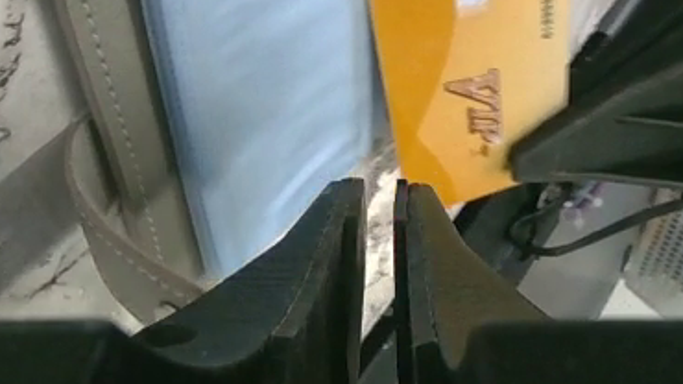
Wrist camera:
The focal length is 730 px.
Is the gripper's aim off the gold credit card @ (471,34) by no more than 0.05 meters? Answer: Yep
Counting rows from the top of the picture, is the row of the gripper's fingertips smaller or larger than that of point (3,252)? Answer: Smaller
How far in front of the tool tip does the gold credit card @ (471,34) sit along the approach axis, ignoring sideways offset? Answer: 0.057 meters
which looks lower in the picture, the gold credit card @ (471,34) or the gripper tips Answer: The gripper tips
